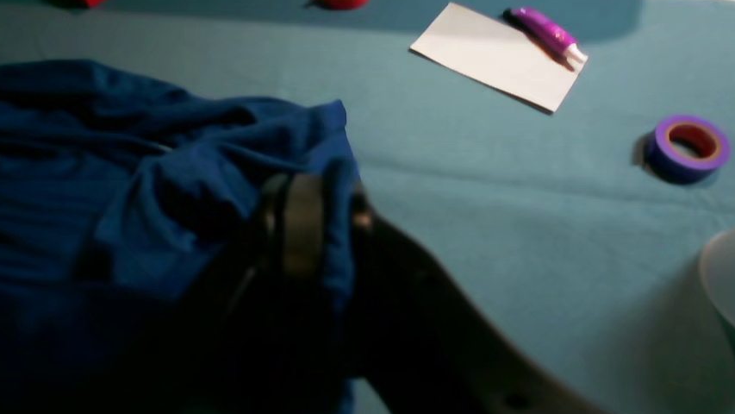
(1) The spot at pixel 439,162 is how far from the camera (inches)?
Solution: 14.4
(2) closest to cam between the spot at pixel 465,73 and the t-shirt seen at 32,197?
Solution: t-shirt seen at 32,197
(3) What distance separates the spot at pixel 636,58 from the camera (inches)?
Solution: 16.9
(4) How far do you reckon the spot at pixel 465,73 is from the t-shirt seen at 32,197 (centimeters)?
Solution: 35.5
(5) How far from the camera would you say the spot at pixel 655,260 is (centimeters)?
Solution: 33.2
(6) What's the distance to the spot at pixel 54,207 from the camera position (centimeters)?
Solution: 32.1
